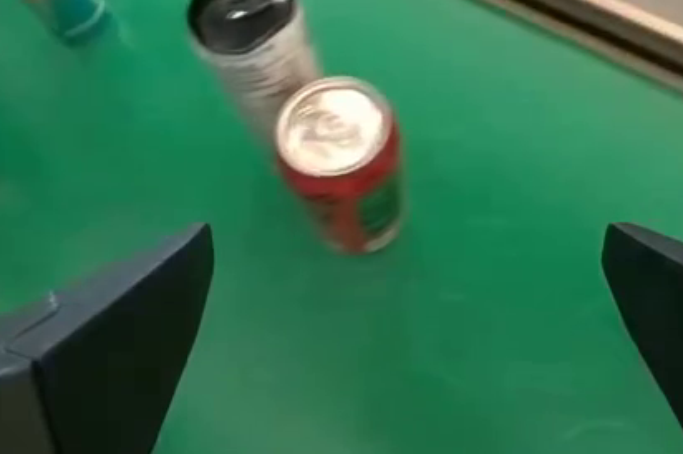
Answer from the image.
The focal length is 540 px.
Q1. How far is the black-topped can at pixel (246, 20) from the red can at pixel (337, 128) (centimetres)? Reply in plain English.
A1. The straight-line distance between the black-topped can at pixel (246, 20) and the red can at pixel (337, 128) is 6.9 centimetres.

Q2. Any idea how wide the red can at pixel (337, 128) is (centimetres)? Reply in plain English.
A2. Width-wise, the red can at pixel (337, 128) comes in at 6.2 centimetres.

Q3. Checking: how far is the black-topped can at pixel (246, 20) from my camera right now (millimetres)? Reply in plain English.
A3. In this image, the depth of the black-topped can at pixel (246, 20) is roughly 262 millimetres.

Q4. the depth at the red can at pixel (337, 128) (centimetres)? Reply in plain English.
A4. The red can at pixel (337, 128) has a depth from the camera of 26.5 centimetres.

